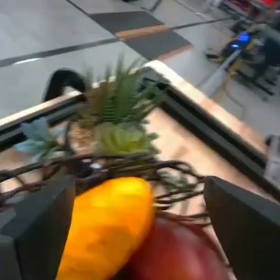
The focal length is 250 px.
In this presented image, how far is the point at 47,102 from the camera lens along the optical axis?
333 millimetres

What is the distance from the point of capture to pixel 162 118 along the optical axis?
18.43 inches

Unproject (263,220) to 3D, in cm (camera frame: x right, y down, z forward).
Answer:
(3.4, 2.2, 7.2)

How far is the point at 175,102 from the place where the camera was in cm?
49.3

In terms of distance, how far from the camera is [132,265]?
17.2 cm

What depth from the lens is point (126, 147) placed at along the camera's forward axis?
248 mm

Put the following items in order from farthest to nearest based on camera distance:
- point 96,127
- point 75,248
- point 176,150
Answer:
point 176,150
point 96,127
point 75,248

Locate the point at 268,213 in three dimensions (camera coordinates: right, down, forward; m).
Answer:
(0.036, 0.021, 0.073)

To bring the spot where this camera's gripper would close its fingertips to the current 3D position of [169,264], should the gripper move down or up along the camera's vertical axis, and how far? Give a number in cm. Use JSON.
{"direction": "down", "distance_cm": 6.4}

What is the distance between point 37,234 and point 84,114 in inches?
8.12

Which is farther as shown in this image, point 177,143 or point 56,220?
point 177,143

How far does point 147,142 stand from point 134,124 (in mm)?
25

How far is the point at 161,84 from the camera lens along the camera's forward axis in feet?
1.66

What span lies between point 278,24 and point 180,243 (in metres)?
0.81

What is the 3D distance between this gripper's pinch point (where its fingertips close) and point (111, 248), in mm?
65

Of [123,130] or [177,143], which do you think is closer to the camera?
[123,130]

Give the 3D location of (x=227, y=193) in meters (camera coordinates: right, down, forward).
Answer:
(0.030, 0.019, 0.090)

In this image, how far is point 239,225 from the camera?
84 mm

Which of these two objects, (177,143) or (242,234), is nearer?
(242,234)

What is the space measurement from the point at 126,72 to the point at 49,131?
0.363 feet

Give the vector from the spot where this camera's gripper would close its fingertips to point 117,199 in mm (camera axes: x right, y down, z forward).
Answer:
(-15, 18, 51)

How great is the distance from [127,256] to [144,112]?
0.16 metres

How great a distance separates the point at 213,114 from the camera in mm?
551

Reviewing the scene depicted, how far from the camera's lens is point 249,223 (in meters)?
0.08

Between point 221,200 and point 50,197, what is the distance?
0.198 ft

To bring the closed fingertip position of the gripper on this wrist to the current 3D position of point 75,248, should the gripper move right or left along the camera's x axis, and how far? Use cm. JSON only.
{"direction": "left", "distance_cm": 3.8}

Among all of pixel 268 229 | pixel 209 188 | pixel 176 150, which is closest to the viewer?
pixel 268 229
